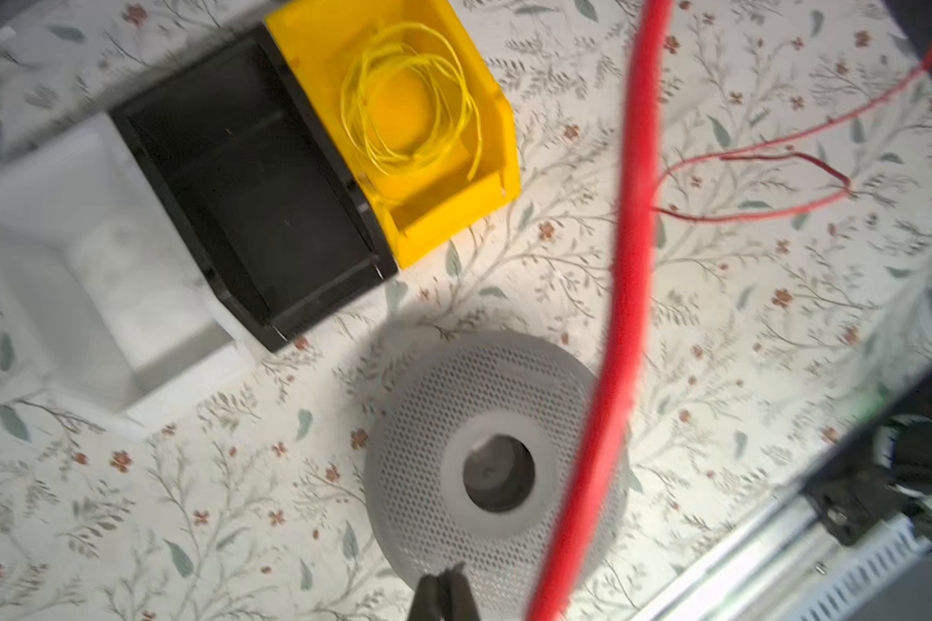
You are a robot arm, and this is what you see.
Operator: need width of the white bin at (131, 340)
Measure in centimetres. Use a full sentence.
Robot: The physical width of the white bin at (131, 340) comes out to 12.2 cm.
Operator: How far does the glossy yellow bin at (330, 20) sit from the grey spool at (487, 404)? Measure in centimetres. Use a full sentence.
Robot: Measured in 3D, the distance from the grey spool at (487, 404) to the glossy yellow bin at (330, 20) is 28.9 cm.
